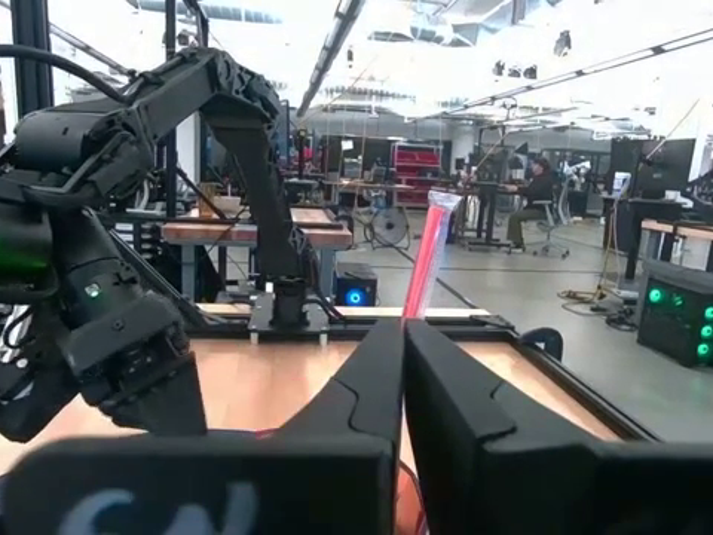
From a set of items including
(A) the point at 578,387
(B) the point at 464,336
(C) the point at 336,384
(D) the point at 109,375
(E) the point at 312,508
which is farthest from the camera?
(B) the point at 464,336

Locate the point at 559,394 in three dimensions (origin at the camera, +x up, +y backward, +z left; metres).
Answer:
(-0.173, -0.656, -0.277)

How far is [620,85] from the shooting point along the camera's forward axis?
188.77 inches

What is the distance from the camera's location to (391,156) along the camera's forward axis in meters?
5.248

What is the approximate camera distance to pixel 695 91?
173.48 inches

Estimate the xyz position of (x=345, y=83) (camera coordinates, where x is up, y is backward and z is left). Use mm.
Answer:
(1960, -5113, 120)

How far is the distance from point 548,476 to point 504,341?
0.843 m

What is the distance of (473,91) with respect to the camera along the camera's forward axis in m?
5.166

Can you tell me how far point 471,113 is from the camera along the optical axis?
5326 millimetres

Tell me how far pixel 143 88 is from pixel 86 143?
8.4 cm

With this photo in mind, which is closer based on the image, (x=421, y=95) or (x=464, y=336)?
(x=464, y=336)

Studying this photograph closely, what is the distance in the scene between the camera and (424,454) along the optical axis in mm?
87

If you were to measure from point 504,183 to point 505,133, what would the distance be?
22.01 inches

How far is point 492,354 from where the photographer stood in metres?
0.791

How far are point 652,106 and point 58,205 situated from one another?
5689 millimetres

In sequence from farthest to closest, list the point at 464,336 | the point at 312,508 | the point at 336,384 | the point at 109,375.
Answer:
the point at 464,336
the point at 109,375
the point at 336,384
the point at 312,508

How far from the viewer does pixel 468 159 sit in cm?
544.8

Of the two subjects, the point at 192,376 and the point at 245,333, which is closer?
the point at 192,376

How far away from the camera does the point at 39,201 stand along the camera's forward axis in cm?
26.6

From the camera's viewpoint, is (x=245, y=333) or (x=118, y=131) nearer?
(x=118, y=131)

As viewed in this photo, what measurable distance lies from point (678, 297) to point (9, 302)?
12.022ft

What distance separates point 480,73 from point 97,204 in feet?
17.656

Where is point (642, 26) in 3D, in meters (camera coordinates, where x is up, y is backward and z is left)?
(2.214, -4.362, -2.623)
